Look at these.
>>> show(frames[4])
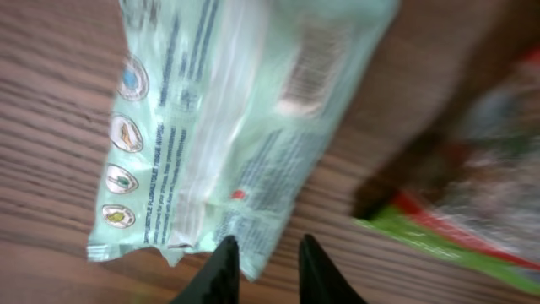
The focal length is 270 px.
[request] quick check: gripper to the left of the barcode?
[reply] Yes.
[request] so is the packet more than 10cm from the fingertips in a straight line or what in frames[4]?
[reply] No.
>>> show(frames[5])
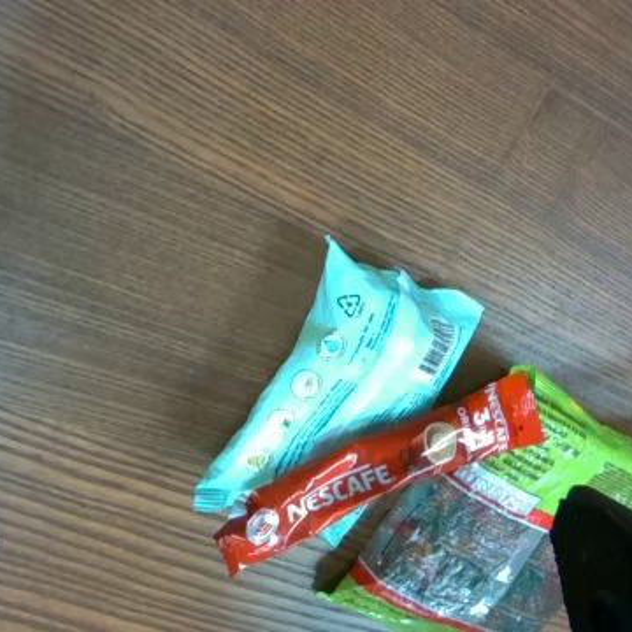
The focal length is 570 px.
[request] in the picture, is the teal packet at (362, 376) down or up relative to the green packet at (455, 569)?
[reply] Up.
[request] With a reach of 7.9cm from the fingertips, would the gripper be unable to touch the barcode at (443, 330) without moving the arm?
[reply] Yes.
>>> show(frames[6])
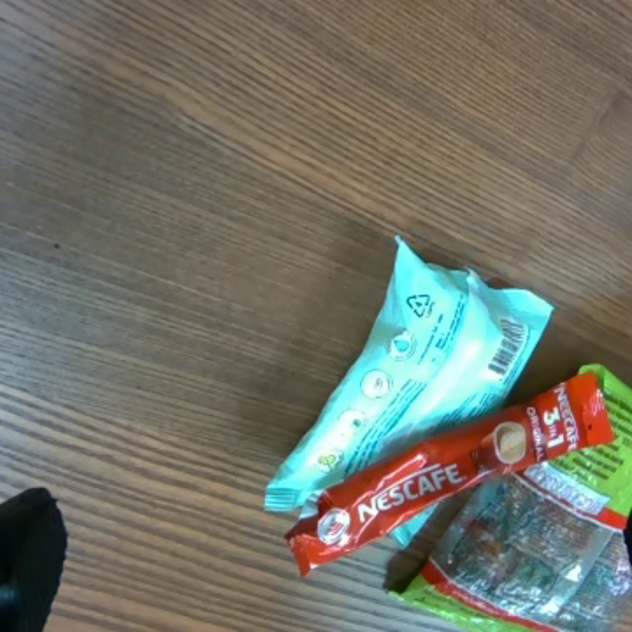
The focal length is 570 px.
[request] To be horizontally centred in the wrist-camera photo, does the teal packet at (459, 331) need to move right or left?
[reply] Left.
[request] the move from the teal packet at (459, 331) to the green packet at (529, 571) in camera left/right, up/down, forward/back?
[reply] Right 4.9cm, then down 12.4cm, then forward 6.3cm.
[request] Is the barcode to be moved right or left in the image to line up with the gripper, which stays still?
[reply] Left.
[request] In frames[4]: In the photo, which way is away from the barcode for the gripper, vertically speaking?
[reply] Down.
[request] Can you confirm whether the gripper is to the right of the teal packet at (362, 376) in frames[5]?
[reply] No.
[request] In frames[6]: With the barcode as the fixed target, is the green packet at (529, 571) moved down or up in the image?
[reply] Up.
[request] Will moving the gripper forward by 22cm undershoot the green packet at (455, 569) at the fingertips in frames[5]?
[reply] No.
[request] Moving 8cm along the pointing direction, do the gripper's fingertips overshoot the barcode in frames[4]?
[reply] Yes.
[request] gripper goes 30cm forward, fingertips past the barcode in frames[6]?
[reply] Yes.
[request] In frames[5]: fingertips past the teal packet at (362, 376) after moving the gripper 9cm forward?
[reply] No.
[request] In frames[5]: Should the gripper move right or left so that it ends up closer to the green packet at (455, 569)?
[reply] Right.
